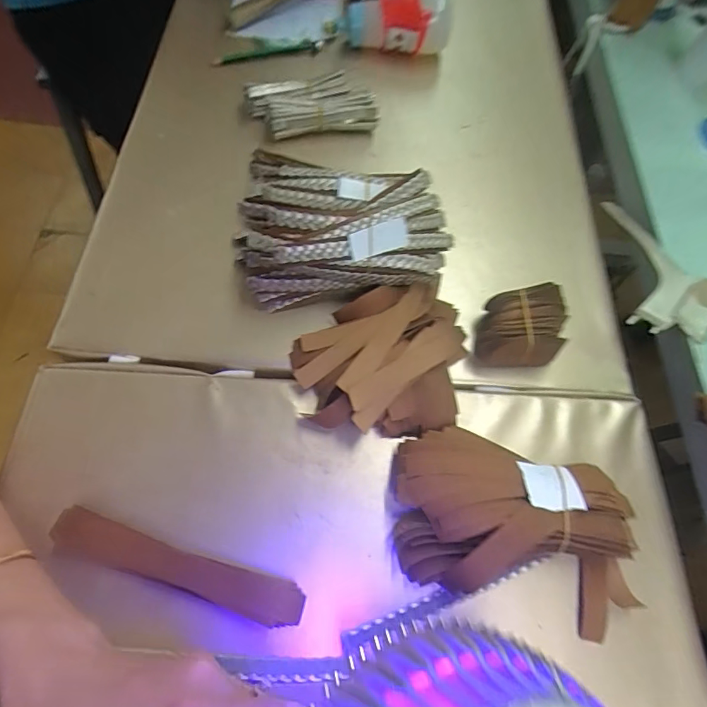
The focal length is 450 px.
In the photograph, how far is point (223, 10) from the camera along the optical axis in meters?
0.539

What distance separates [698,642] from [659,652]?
7.1 cm

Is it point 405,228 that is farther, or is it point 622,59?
point 622,59

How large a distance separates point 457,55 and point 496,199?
19.8cm

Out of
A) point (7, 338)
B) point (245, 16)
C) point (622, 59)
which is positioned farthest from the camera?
point (7, 338)

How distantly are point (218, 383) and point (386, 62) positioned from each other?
423mm

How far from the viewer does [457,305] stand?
0.430 metres

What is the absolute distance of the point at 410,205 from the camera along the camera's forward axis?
0.381 m

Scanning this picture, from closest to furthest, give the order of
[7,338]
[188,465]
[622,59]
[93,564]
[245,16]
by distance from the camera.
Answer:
[93,564] < [188,465] < [245,16] < [622,59] < [7,338]

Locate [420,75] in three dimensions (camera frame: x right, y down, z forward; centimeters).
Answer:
(8.4, -34.6, 55.7)

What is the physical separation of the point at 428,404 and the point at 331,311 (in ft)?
0.407

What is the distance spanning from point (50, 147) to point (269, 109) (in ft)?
3.173

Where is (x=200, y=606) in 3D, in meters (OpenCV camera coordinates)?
(-0.105, 0.173, 0.306)

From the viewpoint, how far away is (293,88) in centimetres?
45.5

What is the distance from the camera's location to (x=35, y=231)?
45.48 inches

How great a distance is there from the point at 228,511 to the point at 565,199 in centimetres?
44.7

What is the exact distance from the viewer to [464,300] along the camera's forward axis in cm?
43.5

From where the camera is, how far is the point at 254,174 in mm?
454

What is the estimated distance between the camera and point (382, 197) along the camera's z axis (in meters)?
0.371

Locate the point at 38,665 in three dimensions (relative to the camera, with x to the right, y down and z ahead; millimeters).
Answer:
(-157, 156, 223)

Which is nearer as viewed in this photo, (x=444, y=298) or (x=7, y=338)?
(x=444, y=298)

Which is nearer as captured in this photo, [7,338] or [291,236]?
[291,236]

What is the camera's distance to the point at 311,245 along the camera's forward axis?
35.9 cm
